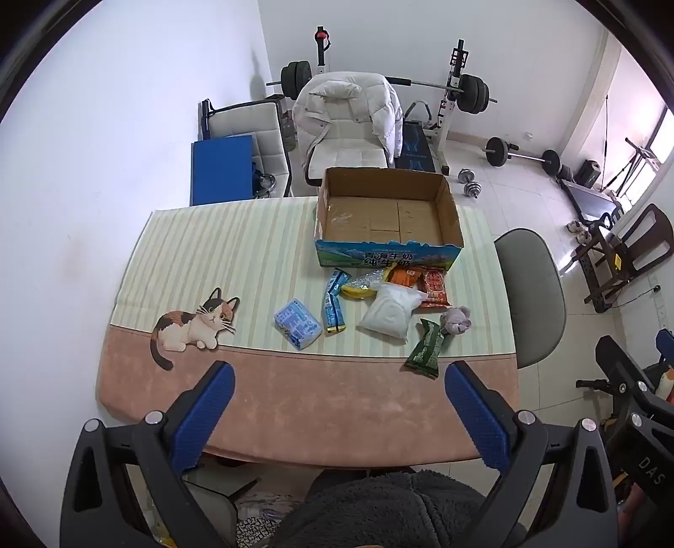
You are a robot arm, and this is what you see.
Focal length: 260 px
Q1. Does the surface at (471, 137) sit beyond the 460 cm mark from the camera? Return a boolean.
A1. false

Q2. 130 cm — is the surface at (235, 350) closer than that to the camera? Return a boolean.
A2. true

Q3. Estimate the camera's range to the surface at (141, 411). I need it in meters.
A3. 0.467 m or so.

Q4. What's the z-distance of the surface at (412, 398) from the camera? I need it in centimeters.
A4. Looks like 48.8 cm.

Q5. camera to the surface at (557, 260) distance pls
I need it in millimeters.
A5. It's 1426 mm away.

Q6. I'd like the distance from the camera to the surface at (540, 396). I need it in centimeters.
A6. It's 102.6 cm away.

